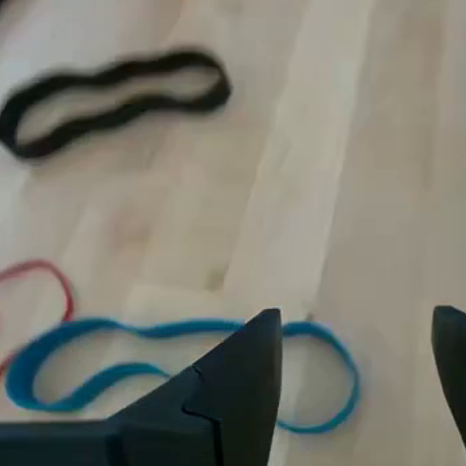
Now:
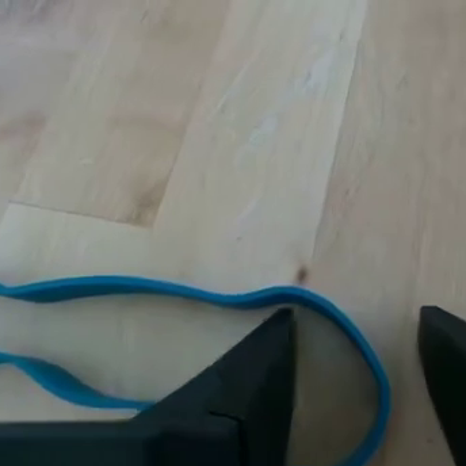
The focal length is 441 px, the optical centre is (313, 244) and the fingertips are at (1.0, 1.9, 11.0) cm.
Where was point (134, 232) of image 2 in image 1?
[211, 294]
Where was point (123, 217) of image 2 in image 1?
[204, 286]
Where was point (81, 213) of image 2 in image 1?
[178, 286]
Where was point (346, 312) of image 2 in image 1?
[338, 335]
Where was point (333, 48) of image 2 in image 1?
[326, 179]
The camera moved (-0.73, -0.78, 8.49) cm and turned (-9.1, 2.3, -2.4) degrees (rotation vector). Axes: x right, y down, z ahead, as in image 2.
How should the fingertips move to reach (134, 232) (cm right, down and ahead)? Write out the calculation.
Match in image 1: (211, 294)
Lens distortion: small
Corrected for the turn = (211, 294) rotated by (9.1, -2.3, 2.4) degrees = (192, 219)
Disparity in x = 192 - 134 = 58 px
Pixels from centre = 192 - 313 = -121 px
Depth = (focal length * move right - pixels from centre * move ahead) / disparity = (441 * (-0.73) - (-121) * 8.49) / 58 = (-321.93 - (-1027.29)) / 58 = 705.36 / 58 = 12.2 cm
Right of the camera = (x - centre x) * depth / focal length = (134 - 313) * 12.2 / 441 = -5.0 cm
Down from the camera = (y - centre y) * depth / focal length = (232 - 244) * 12.2 / 441 = -0.3 cm
From the fingertips = (right, down, depth) - fingertips = (-5.0, -0.3, 12.2) - (1.0, 1.9, 11.0) = (-6.0, -2.2, 1.2) cm
Would the fingertips close on that exact spot? no
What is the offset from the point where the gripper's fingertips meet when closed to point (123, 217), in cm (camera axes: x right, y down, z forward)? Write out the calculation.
Match in image 1: (204, 286)
Lens distortion: small
Corrected for the turn = (204, 286) rotated by (9.1, -2.3, 2.4) degrees = (185, 211)
Disparity in x = 185 - 123 = 62 px
Pixels from centre = 185 - 313 = -128 px
Depth = (focal length * move right - pixels from centre * move ahead) / disparity = (441 * (-0.73) - (-128) * 8.49) / 62 = (-321.93 - (-1086.72)) / 62 = 764.79 / 62 = 12.3 cm
Right of the camera = (x - centre x) * depth / focal length = (123 - 313) * 12.3 / 441 = -5.3 cm
Down from the camera = (y - centre y) * depth / focal length = (217 - 244) * 12.3 / 441 = -0.8 cm
From the fingertips = (right, down, depth) - fingertips = (-5.3, -0.8, 12.3) - (1.0, 1.9, 11.0) = (-6.3, -2.7, 1.3) cm
Would the fingertips close on that exact spot? no
